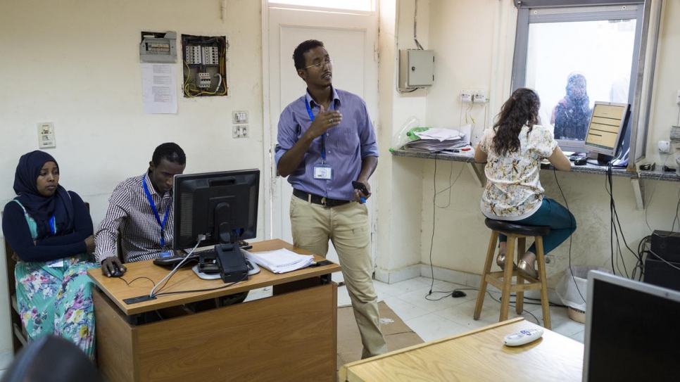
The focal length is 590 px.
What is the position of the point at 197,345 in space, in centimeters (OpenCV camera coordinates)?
(-54, 59, 223)

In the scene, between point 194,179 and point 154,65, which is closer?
point 194,179

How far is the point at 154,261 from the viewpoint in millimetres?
2572

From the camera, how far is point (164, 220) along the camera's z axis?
9.53ft

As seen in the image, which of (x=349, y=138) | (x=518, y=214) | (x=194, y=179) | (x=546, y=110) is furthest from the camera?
(x=546, y=110)

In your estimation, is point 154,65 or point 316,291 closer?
point 316,291

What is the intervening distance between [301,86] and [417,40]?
3.30 feet

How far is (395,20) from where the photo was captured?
4.25m

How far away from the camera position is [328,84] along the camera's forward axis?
112 inches

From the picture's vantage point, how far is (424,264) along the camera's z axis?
475 centimetres

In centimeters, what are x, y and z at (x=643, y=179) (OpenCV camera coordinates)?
(178, -7, 345)

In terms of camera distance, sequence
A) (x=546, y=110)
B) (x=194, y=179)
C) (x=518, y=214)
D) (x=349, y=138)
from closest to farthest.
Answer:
(x=194, y=179) < (x=349, y=138) < (x=518, y=214) < (x=546, y=110)

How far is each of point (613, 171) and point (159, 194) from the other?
2.55m

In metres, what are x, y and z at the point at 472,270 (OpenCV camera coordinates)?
(1.02, 0.61, 4.50)

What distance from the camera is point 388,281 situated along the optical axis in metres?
4.57

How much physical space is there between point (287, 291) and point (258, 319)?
41cm

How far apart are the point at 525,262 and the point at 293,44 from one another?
6.85 feet

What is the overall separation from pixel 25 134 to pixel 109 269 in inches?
48.0

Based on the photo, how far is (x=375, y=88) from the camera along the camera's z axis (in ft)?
14.4

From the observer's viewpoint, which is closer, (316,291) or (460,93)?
(316,291)

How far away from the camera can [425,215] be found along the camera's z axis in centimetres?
470

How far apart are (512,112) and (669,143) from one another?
1.01 m

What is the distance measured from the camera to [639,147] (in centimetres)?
344
